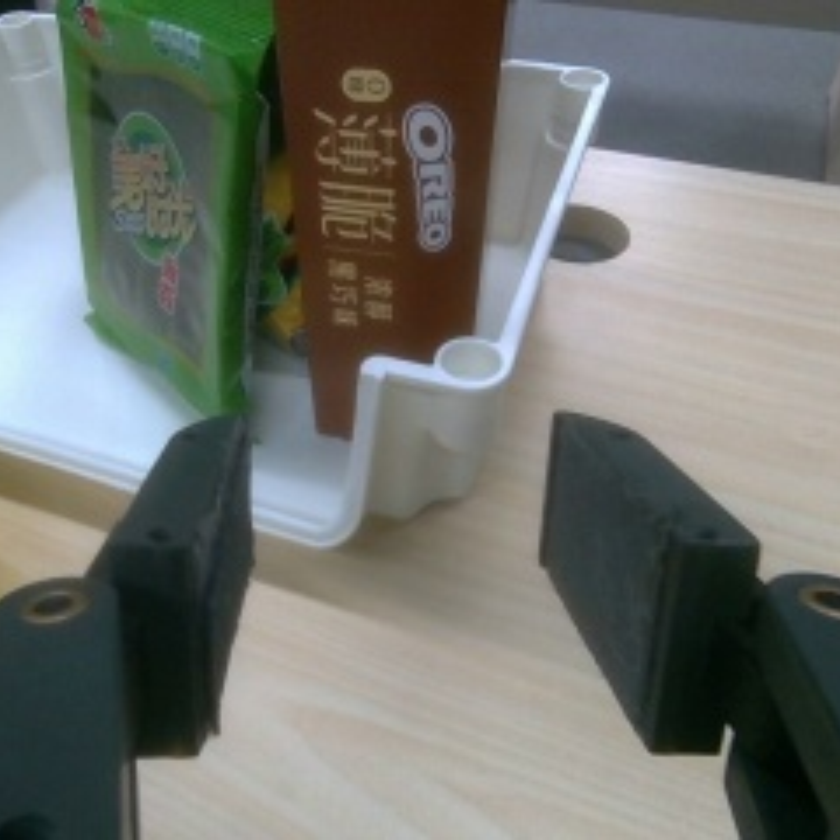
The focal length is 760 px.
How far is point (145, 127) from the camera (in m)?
0.251
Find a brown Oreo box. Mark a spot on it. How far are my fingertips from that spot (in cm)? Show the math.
Where the fingertips would meet: at (392, 466), depth: about 11.2 cm
Brown Oreo box: at (390, 64), depth: about 17.6 cm
Forward = object depth - fingertip depth = 17.6 - 11.2 = 6.4 cm
Right of the fingertips: about 0.5 cm
Down from the fingertips: about -8.9 cm
Distance = sqrt(forward^2 + right^2 + down^2) = sqrt(6.4^2 + 0.5^2 + (-8.9)^2) = 11.0 cm
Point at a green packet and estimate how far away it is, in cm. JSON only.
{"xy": [169, 61], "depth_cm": 22.2}
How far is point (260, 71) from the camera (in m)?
0.201
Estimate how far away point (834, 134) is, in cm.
155.5
